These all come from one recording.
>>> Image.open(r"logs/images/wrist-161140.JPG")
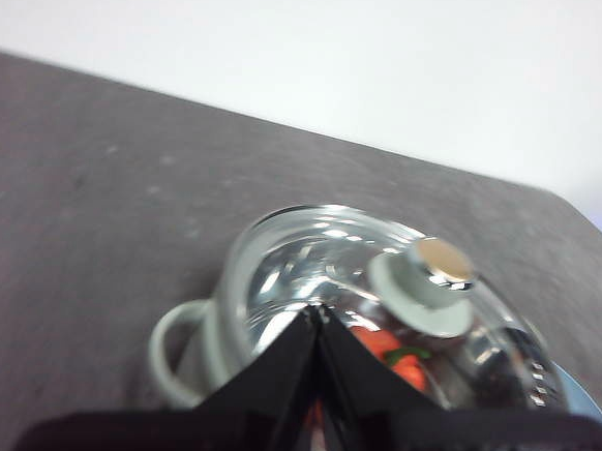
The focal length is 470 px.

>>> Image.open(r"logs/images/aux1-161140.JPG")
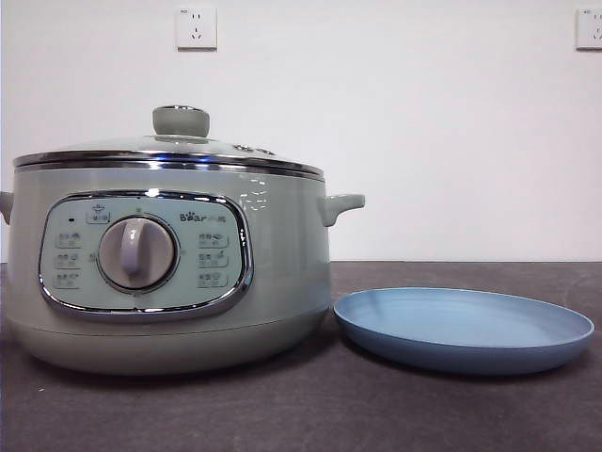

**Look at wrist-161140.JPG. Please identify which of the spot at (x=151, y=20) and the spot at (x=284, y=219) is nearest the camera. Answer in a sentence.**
Measured from the camera, the closer of the spot at (x=151, y=20) and the spot at (x=284, y=219) is the spot at (x=284, y=219).

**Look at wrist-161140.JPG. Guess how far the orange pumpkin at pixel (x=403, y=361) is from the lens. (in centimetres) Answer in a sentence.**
From where the picture was taken, the orange pumpkin at pixel (x=403, y=361) is about 32.0 centimeters away.

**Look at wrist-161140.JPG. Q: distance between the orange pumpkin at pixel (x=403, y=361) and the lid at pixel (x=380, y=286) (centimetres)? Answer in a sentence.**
The direct distance between the orange pumpkin at pixel (x=403, y=361) and the lid at pixel (x=380, y=286) works out to 7.1 centimeters.

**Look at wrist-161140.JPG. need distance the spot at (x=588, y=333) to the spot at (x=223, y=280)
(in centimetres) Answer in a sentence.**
The estimated distance from the spot at (x=223, y=280) to the spot at (x=588, y=333) is 60.1 centimeters.

